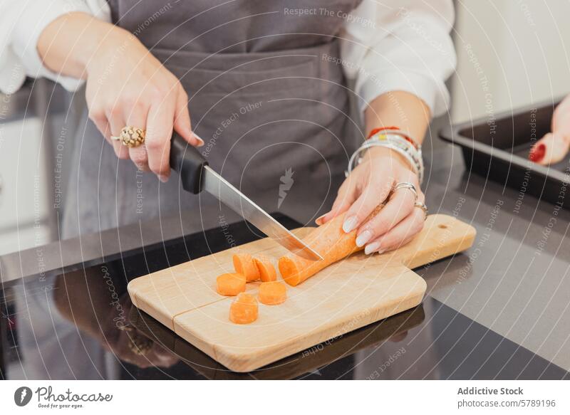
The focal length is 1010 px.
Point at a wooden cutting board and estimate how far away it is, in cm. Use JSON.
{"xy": [305, 303], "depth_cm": 100.8}
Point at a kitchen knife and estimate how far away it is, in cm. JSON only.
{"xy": [230, 196], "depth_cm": 108.0}
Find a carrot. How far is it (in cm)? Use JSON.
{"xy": [325, 247], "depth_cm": 107.4}
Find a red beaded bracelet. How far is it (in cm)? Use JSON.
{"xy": [402, 135], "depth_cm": 122.9}
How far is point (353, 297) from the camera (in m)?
1.017
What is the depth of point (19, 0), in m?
1.166
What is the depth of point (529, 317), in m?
1.021
